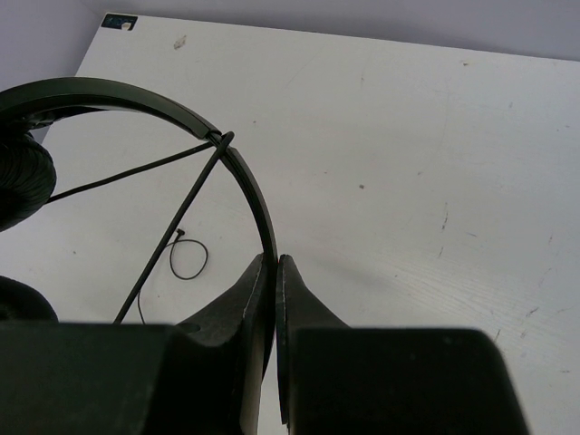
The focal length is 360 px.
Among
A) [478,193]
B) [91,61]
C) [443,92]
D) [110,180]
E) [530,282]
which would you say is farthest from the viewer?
[91,61]

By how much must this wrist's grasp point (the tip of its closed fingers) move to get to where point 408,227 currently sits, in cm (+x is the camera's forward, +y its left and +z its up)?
(28.6, -15.1, 1.2)

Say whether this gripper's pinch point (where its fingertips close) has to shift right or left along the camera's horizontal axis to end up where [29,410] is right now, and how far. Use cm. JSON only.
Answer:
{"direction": "left", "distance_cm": 1.6}

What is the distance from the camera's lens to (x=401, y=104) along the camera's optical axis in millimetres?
477

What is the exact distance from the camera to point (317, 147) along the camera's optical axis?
20.07 inches

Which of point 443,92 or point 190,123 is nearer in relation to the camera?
point 190,123

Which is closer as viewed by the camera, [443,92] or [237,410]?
[237,410]

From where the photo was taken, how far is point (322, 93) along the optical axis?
20.82 inches

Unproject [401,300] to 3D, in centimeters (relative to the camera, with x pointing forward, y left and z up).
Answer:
(41.8, -13.1, -9.2)

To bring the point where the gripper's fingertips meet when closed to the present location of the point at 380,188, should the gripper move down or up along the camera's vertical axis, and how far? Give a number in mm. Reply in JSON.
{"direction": "up", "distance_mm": 62}

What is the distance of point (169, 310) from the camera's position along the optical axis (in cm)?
53.7

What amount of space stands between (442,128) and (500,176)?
3.63 inches

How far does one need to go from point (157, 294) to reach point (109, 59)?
1.752ft

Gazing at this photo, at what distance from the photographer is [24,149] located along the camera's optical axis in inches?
5.31

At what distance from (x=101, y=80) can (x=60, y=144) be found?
0.766 meters

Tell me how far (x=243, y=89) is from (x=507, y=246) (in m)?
0.450

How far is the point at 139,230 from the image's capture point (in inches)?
23.58

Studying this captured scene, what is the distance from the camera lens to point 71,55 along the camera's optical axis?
79.3 cm

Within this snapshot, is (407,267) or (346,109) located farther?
(346,109)

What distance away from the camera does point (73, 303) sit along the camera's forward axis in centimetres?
61.6

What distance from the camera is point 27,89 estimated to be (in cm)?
11.3

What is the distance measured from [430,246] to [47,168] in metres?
0.386

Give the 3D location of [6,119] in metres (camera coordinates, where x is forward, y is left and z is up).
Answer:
(0.117, 0.094, 0.035)

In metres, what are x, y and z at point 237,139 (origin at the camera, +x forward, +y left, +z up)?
(0.567, 0.084, 0.134)

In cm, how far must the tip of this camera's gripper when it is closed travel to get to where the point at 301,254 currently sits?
33.2

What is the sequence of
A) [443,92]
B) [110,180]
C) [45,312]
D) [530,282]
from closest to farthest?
[45,312] < [530,282] < [443,92] < [110,180]

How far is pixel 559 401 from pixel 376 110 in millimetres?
388
